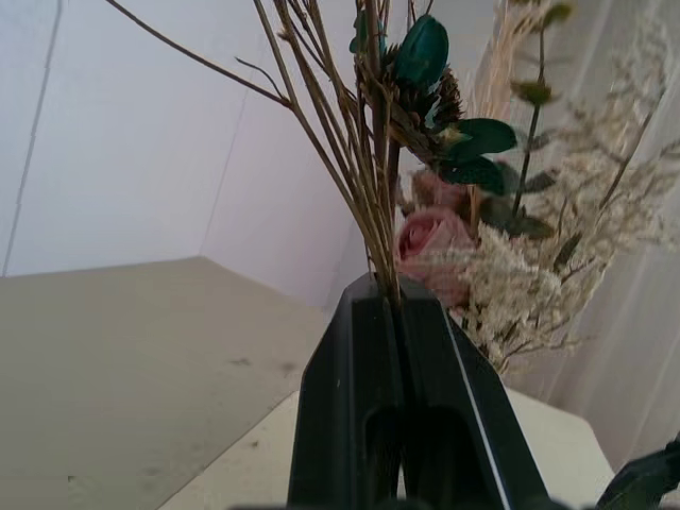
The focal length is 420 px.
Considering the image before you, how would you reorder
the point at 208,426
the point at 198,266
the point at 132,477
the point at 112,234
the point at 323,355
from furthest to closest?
the point at 198,266 > the point at 112,234 > the point at 208,426 > the point at 132,477 > the point at 323,355

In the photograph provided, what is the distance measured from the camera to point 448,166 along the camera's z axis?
4.23 inches

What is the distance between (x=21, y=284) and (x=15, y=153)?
16.5cm

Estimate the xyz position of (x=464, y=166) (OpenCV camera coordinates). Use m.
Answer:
(0.032, -0.024, 0.109)

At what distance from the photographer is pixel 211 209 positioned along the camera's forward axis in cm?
88.5

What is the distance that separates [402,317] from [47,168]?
630mm

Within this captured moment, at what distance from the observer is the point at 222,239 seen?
3.121 feet

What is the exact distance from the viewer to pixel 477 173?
0.112 metres

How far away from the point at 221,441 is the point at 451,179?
13.59 inches

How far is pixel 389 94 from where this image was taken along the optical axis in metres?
0.093

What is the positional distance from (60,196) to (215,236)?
369 mm

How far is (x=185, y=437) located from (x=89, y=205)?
42.6 centimetres

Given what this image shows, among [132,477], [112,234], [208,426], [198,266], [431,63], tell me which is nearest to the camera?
[431,63]

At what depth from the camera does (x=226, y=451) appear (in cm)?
35.9

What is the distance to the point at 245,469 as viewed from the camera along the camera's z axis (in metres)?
0.345

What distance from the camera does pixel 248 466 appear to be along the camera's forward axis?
349mm

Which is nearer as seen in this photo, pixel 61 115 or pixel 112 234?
pixel 61 115

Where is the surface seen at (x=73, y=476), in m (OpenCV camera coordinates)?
(-0.184, 0.152, 0.286)

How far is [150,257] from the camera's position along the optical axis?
77.3 centimetres

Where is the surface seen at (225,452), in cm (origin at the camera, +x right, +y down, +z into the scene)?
(-9.8, 16.8, 35.7)

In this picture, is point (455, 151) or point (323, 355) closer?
point (323, 355)

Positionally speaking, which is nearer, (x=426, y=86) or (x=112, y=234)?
(x=426, y=86)

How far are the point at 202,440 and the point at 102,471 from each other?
0.083 meters
